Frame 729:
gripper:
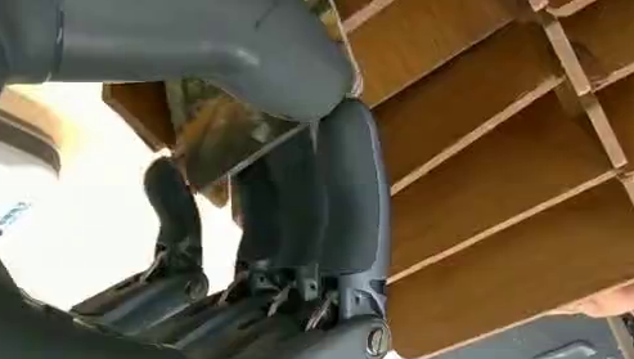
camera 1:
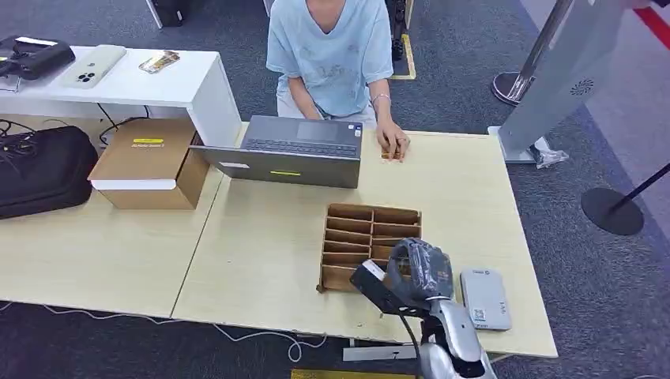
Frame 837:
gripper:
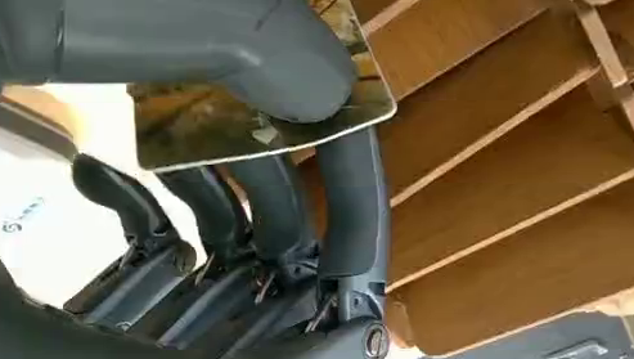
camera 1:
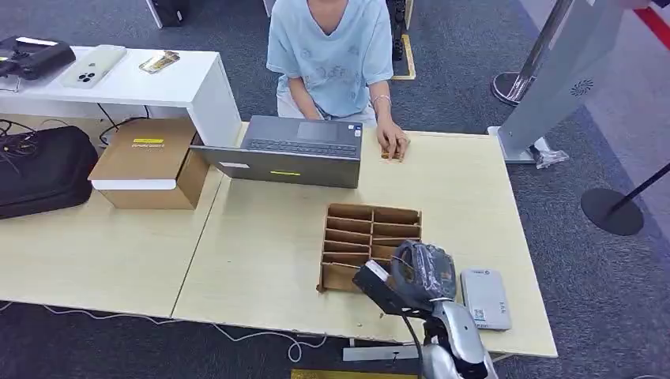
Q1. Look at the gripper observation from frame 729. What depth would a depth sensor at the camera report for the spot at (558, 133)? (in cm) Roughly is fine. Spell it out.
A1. seventeen centimetres

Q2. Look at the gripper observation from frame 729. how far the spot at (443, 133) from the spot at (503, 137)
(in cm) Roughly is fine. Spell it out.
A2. three centimetres

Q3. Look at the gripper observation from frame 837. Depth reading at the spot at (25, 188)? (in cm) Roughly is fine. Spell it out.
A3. twenty-seven centimetres

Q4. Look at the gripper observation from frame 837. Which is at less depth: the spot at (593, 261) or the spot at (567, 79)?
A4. the spot at (567, 79)

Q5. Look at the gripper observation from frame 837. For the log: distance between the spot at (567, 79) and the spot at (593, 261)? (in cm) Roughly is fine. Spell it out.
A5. seven centimetres

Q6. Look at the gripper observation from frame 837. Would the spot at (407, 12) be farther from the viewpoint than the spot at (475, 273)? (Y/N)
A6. N

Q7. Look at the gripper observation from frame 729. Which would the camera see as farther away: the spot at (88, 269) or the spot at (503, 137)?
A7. the spot at (88, 269)

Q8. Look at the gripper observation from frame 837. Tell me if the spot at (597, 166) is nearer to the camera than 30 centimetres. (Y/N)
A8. Y

